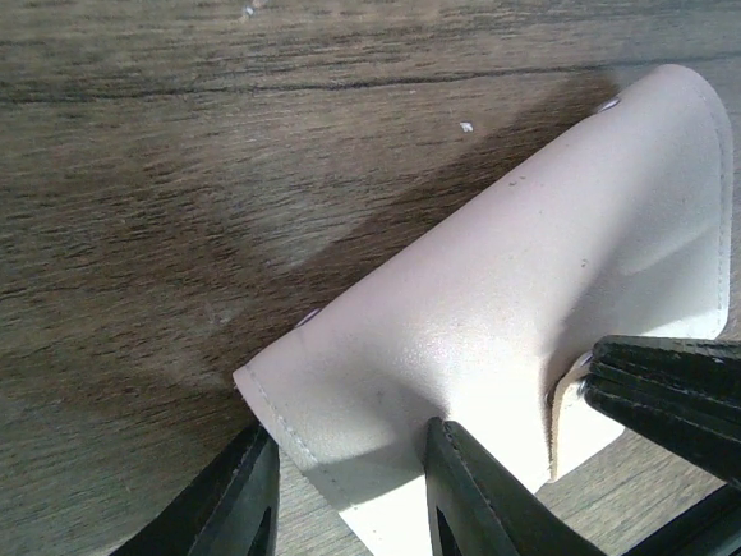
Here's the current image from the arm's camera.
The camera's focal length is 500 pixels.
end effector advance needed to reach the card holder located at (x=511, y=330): 0.007m.
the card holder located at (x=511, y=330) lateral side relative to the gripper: Right.
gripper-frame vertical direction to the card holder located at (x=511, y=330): Up.
